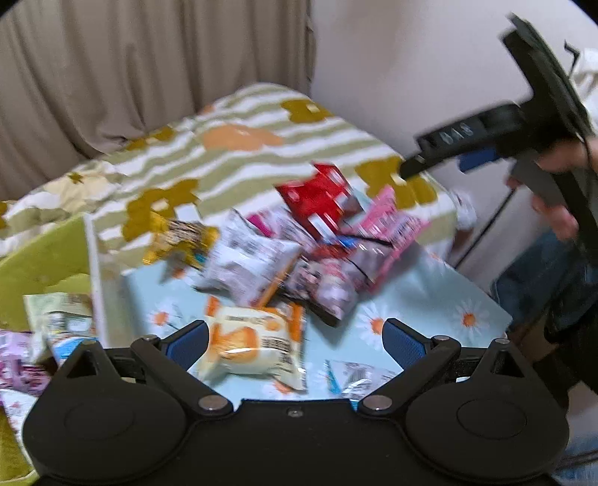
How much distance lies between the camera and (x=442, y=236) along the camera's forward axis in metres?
0.74

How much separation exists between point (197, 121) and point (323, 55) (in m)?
0.75

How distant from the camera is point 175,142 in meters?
0.97

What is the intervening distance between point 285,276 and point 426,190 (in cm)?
67.4

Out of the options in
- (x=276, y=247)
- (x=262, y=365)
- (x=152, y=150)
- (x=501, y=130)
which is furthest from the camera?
(x=152, y=150)

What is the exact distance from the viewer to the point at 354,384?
243mm

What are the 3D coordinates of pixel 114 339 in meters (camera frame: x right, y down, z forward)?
(-0.171, 0.075, 0.215)

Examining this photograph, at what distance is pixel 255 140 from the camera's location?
89.4 cm

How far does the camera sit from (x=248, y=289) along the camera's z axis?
31.7 centimetres

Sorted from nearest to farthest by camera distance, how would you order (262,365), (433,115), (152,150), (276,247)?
(262,365) < (276,247) < (433,115) < (152,150)

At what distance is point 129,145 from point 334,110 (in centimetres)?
104.5

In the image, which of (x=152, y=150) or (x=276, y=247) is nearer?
(x=276, y=247)

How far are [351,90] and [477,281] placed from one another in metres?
1.06

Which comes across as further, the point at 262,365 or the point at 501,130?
the point at 262,365

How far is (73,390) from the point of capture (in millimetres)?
52

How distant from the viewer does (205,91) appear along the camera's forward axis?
117.4 centimetres

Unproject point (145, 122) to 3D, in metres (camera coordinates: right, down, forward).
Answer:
(-0.725, -0.659, 1.082)

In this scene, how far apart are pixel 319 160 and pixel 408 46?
609mm

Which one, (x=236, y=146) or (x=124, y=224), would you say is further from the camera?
(x=236, y=146)

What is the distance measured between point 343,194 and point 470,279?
96.4 centimetres

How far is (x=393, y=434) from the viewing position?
4.9cm

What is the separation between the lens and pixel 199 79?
112.1 centimetres

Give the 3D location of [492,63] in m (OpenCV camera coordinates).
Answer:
(0.616, -0.616, 0.541)
